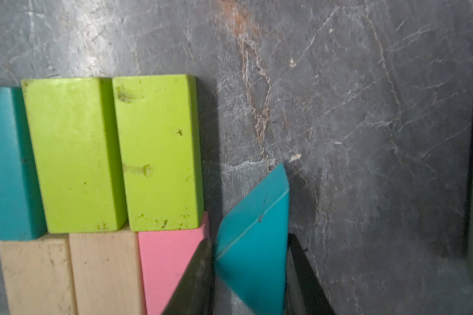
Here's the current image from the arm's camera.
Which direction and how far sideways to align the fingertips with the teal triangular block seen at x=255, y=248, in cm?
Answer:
right 0.3 cm
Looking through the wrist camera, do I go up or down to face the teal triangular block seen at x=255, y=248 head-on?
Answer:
up
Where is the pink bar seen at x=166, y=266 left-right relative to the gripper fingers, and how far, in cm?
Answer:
left 3.5 cm
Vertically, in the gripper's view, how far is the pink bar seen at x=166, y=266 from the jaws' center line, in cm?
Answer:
down 0.9 cm
